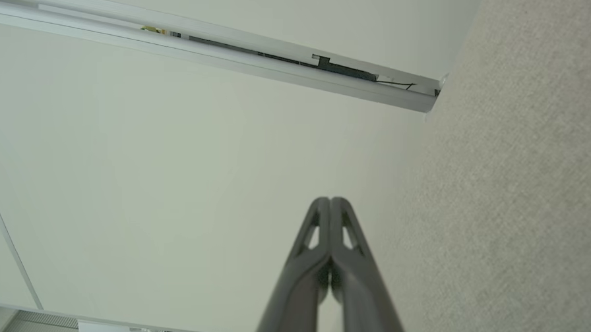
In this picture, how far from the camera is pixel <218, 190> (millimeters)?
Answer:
approximately 841 mm
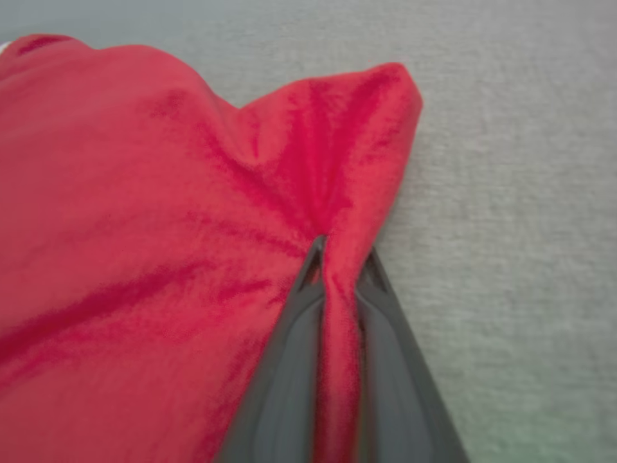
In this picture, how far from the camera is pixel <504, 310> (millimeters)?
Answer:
approximately 82 mm
